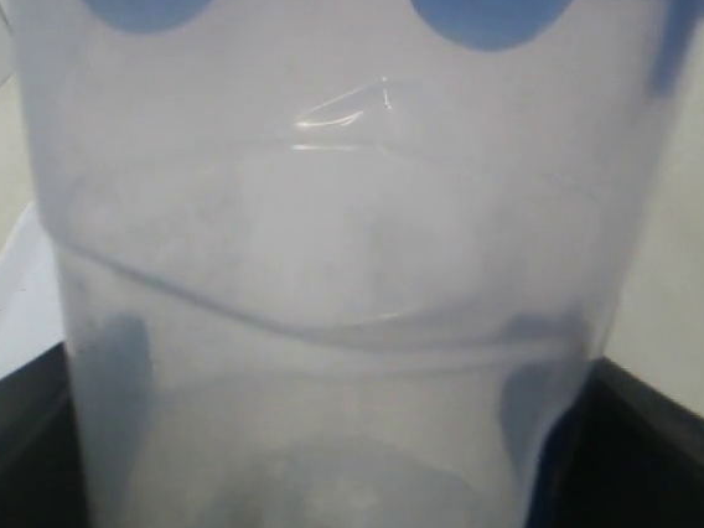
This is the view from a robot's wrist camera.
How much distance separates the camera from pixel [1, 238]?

Around 37.2 centimeters

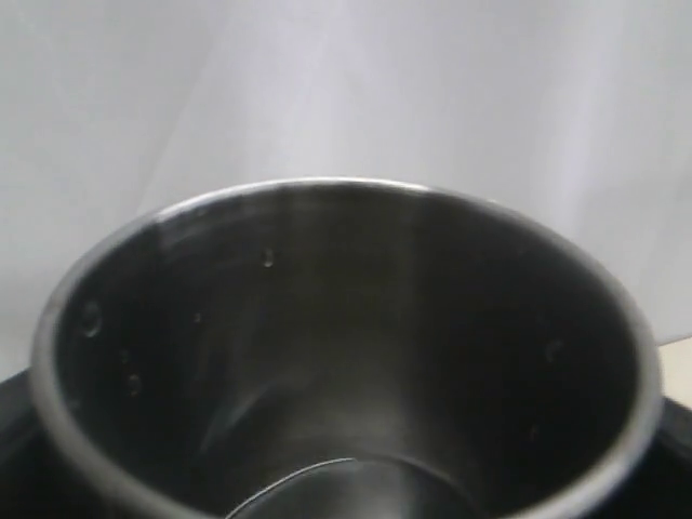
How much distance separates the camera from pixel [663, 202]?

Around 33.1 centimeters

